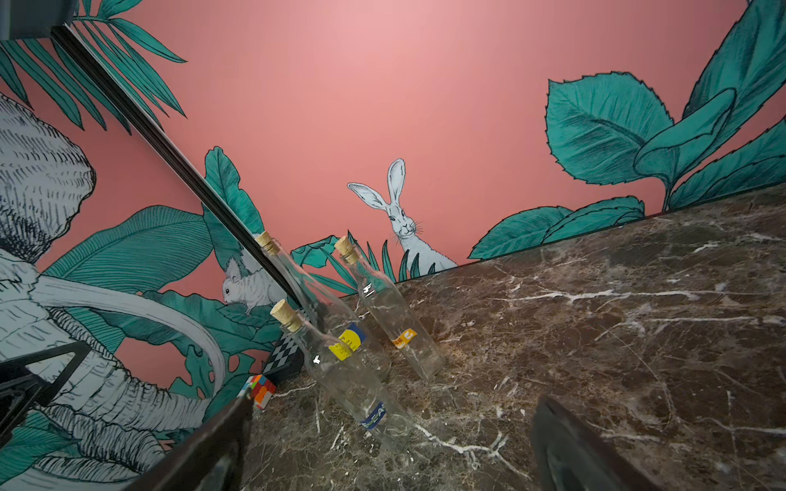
* **the bottle at x=383, y=300 horizontal side vs hand:** left
* **claw tip to the label at x=407, y=334 distance (millimetres):** 346
